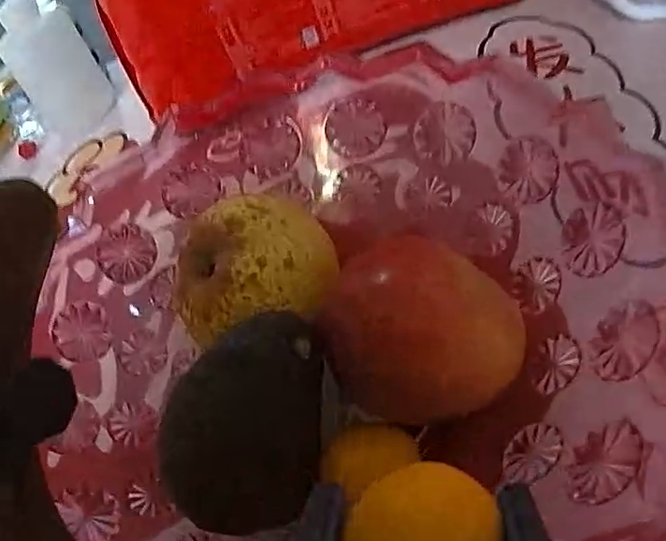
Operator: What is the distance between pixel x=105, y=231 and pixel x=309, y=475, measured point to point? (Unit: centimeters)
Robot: 15.2
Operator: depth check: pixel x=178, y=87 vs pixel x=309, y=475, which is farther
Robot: pixel x=178, y=87
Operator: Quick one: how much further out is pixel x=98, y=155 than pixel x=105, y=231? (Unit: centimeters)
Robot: 14.8
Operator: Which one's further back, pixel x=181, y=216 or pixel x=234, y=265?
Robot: pixel x=181, y=216
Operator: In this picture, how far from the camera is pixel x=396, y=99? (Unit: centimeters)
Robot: 25.4
